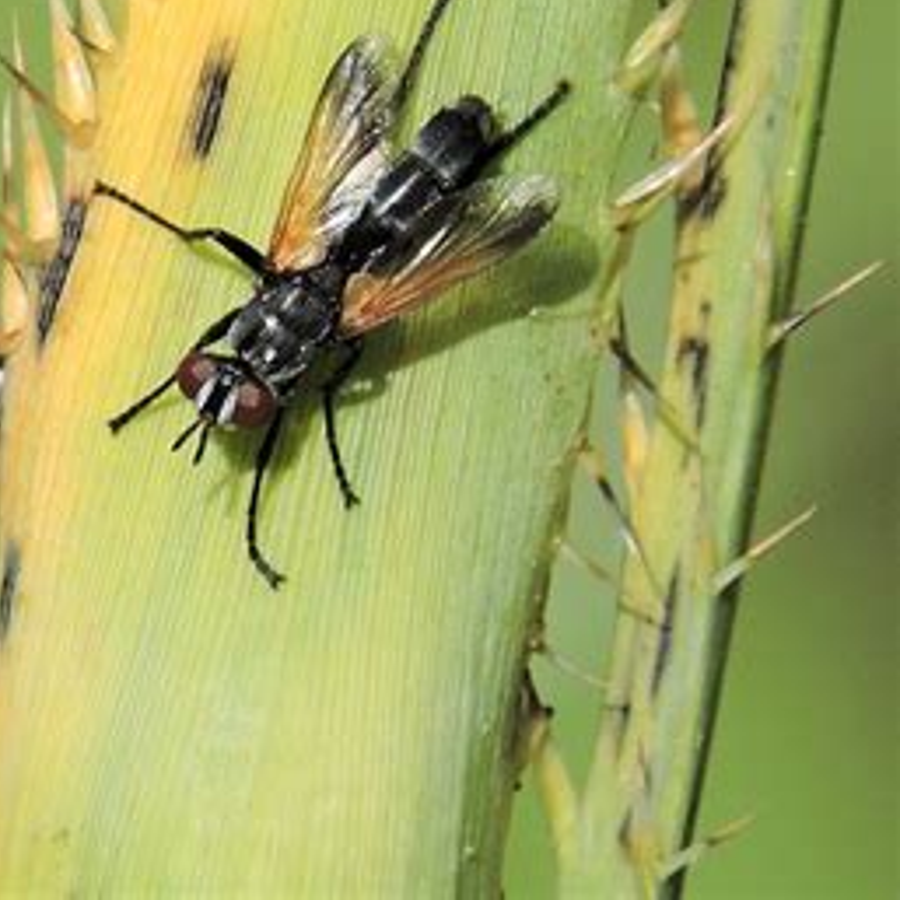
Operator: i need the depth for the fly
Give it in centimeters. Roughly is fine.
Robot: 10
